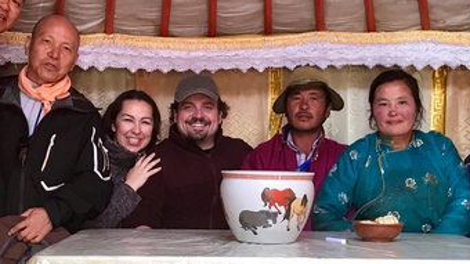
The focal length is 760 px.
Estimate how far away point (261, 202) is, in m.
1.776
